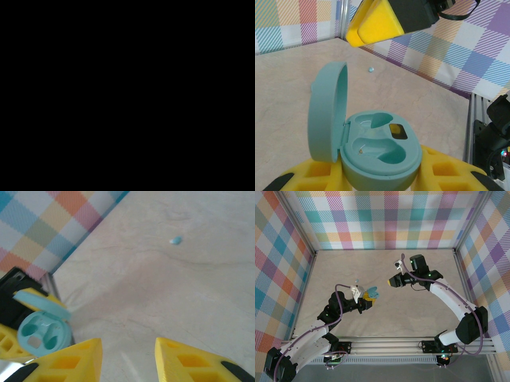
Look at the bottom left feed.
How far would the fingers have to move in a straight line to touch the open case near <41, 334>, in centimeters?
10.7 centimeters
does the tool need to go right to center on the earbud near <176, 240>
Yes
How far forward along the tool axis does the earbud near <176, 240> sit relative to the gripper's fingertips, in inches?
13.5 inches
